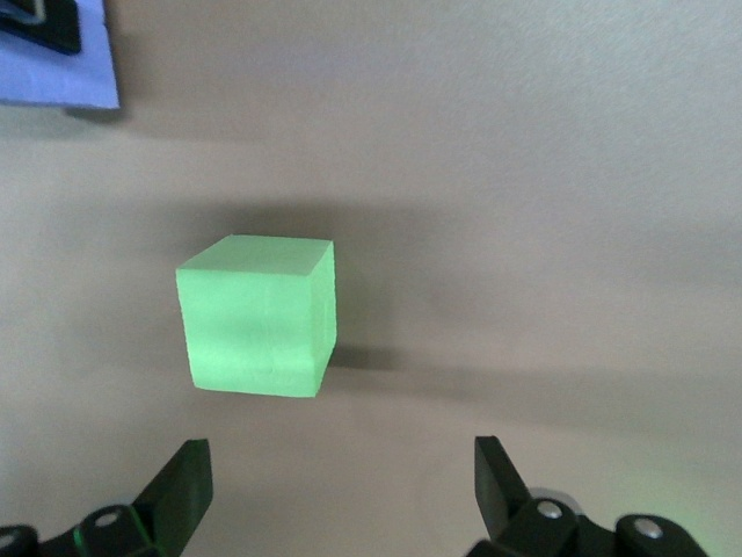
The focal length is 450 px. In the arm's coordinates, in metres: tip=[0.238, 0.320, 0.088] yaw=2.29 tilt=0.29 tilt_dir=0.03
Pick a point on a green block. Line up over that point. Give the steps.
Green block: at (259, 315)
Spot straight below the gripper: (383, 332)
Offset right in the image ≈ -0.043 m
Offset up in the image ≈ 0.035 m
Image right, in the arm's axes = (cos(yaw), sin(yaw)) = (cos(2.29), sin(2.29)) = (-0.659, 0.752)
Image up, in the arm's axes = (-sin(yaw), cos(yaw)) = (-0.752, -0.659)
Move = offset right * image right + offset up * image up = -0.043 * (-0.659, 0.752) + 0.035 * (-0.752, -0.659) = (0.002, -0.055) m
Target = tip + move = (0.238, 0.320) + (0.002, -0.055) = (0.240, 0.265) m
Distance to move = sqrt(0.002^2 + (-0.055)^2) = 0.055 m
Lined up before moving (within 0.02 m)? 0.055 >= 0.02, so no
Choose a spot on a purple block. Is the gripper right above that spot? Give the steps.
Purple block: at (52, 69)
Spot straight below the gripper: (383, 332)
Offset right in the image ≈ -0.131 m
Offset up in the image ≈ 0.132 m
Image right, in the arm's axes = (cos(yaw), sin(yaw)) = (cos(2.29), sin(2.29)) = (-0.659, 0.752)
Image up, in the arm's axes = (-sin(yaw), cos(yaw)) = (-0.752, -0.659)
Move = offset right * image right + offset up * image up = -0.131 * (-0.659, 0.752) + 0.132 * (-0.752, -0.659) = (-0.013, -0.185) m
Target = tip + move = (0.238, 0.320) + (-0.013, -0.185) = (0.225, 0.135) m
Distance to move = sqrt((-0.013)^2 + (-0.185)^2) = 0.185 m
Lined up (within 0.02 m)? 0.185 >= 0.02, so no
